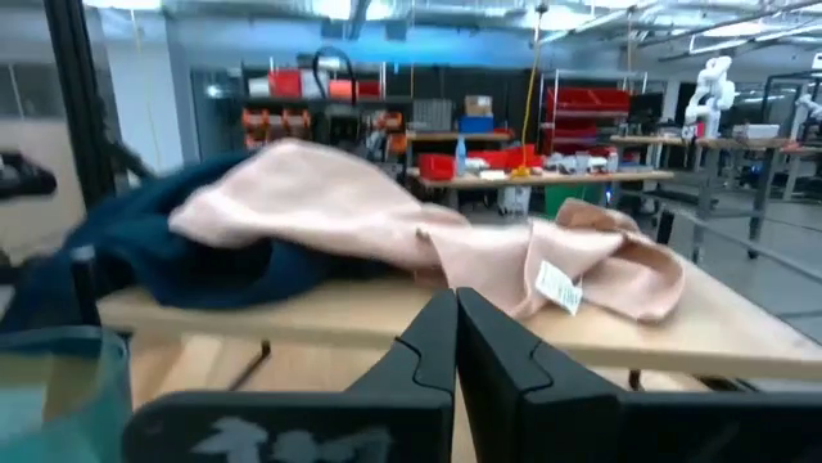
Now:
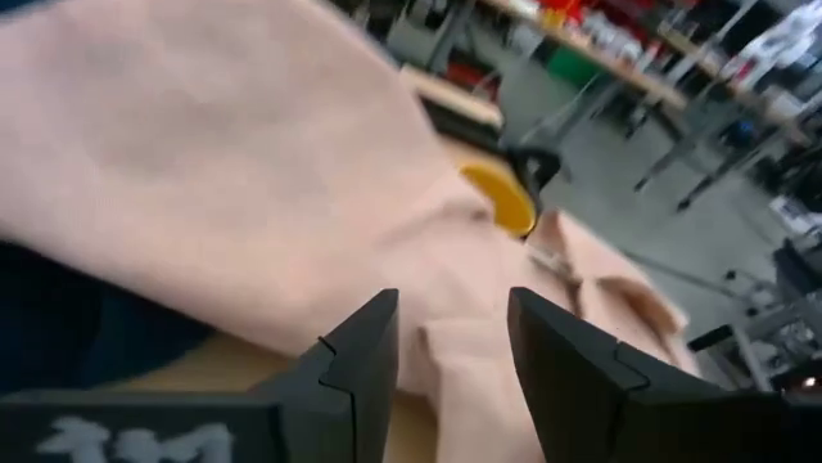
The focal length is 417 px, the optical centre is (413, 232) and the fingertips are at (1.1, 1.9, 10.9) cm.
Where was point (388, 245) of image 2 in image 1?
[393, 220]
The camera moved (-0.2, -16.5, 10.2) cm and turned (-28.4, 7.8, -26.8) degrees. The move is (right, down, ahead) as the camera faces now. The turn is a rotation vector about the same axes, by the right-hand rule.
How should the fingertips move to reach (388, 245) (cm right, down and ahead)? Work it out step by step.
In image 1: (393, 220)
Lens distortion: small
With the camera's turn undone = (393, 220) rotated by (28.4, -7.8, 26.8) degrees = (392, -28)
Disparity in y = -28 - 245 = -273 px
Pixels from centre = -28 - 232 = -260 px
Depth = (focal length * move down - pixels from centre * move ahead) / disparity = (417 * (-16.5) - (-260) * 10.2) / (-273) = (-6880.5 - (-2652)) / (-273) = -4228.5 / (-273) = 15.5 cm
Right of the camera = (x - centre x) * depth / focal length = (388 - 413) * 15.5 / 417 = -0.9 cm
Down from the camera = (y - centre y) * depth / focal length = (245 - 232) * 15.5 / 417 = 0.5 cm
From the fingertips = (right, down, depth) - fingertips = (-0.9, 0.5, 15.5) - (1.1, 1.9, 10.9) = (-2.0, -1.4, 4.6) cm
Between the fingers? no
